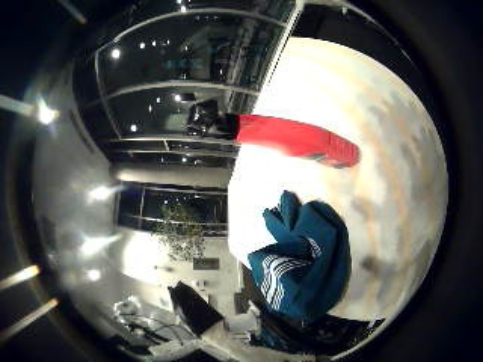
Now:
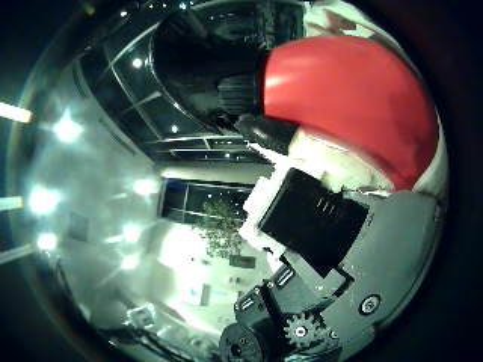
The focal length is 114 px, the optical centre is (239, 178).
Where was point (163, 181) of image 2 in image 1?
[119, 185]
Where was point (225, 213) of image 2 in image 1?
[184, 217]
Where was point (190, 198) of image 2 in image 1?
[146, 203]
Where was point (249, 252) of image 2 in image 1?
[212, 253]
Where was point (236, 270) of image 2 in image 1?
[201, 273]
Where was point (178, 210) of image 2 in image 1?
[134, 216]
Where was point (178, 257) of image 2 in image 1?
[141, 266]
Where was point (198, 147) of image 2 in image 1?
[156, 148]
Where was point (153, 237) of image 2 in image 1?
[113, 246]
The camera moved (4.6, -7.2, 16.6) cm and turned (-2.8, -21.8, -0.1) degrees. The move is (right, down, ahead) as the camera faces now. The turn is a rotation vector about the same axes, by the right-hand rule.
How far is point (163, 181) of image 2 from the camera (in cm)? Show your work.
Match in image 1: (119, 185)
Lens distortion: too large to triangulate
Depth ≈ 415.9 cm
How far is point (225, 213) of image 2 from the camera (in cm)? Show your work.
Match in image 1: (184, 217)
Lens distortion: too large to triangulate
Depth ≈ 251.8 cm
